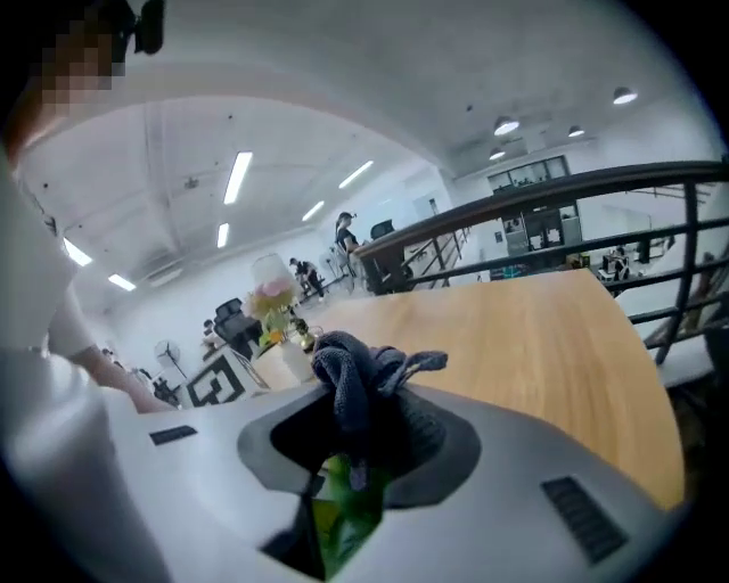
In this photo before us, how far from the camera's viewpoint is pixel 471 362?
0.285 meters

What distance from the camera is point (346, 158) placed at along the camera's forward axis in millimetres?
4121

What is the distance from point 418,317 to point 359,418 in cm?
47.6

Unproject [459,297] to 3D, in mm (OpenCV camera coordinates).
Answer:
(309, 10, 514)

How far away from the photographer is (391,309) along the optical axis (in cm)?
66.6

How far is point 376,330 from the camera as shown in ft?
1.822

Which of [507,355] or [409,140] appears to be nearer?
[507,355]

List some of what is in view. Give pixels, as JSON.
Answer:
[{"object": "bunched blue-grey cloth", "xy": [352, 375]}]

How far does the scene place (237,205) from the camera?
3696mm

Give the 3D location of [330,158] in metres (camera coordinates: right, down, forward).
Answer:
(-0.865, -3.586, 3.821)

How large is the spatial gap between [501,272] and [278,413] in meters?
7.565

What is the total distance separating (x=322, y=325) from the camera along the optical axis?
0.797 meters

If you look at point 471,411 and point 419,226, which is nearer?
point 471,411

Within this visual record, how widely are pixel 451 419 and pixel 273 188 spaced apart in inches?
213.14

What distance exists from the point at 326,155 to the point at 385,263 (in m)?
4.471

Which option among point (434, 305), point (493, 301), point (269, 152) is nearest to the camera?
point (493, 301)

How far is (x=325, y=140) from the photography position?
9.913 ft

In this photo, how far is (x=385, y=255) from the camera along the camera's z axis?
0.808 meters
